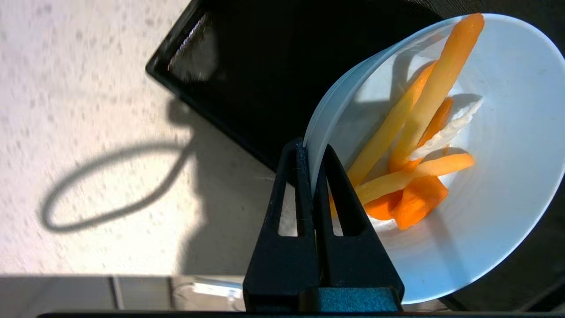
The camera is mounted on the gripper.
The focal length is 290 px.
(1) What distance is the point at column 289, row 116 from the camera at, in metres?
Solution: Maybe 0.194 metres.
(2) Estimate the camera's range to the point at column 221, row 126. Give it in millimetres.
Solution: Maybe 191 millimetres.
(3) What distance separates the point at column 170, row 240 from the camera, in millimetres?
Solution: Close to 229 millimetres.
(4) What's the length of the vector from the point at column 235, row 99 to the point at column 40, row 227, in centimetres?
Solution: It's about 18.1 centimetres.
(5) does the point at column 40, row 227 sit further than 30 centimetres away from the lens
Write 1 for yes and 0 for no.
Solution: 0
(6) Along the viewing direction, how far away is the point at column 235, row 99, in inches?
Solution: 7.4 inches or so.
